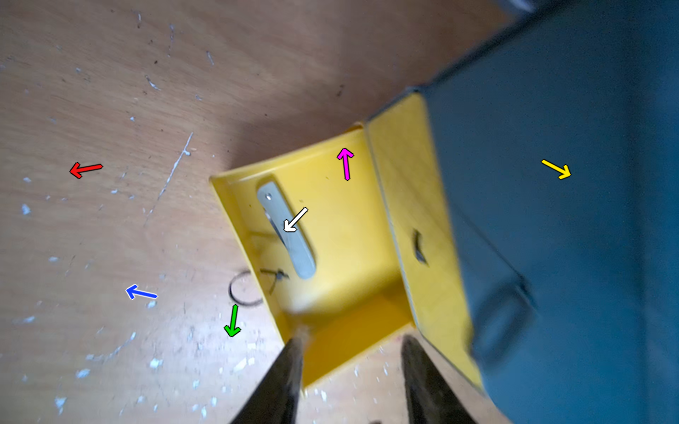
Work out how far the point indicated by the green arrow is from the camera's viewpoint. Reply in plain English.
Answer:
In this image, the depth of the point indicated by the green arrow is roughly 242 mm.
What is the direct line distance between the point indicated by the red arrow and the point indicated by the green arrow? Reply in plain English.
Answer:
The 3D distance between the point indicated by the red arrow and the point indicated by the green arrow comes to 185 mm.
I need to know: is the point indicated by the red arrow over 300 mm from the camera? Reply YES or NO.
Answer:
NO.
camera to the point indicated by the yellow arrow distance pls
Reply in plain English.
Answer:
The point indicated by the yellow arrow is at a depth of 78 mm.
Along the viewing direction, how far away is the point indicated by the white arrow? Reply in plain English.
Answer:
In camera coordinates, the point indicated by the white arrow has a depth of 246 mm.
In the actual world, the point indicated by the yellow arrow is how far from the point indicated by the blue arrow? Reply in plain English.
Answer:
The actual distance between the point indicated by the yellow arrow and the point indicated by the blue arrow is close to 304 mm.
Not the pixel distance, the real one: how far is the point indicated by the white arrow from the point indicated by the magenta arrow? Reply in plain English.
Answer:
distance from the point indicated by the white arrow to the point indicated by the magenta arrow is roughly 101 mm
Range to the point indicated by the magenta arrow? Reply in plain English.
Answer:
The scene depth at the point indicated by the magenta arrow is 262 mm.
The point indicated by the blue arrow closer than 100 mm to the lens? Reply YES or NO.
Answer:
NO.
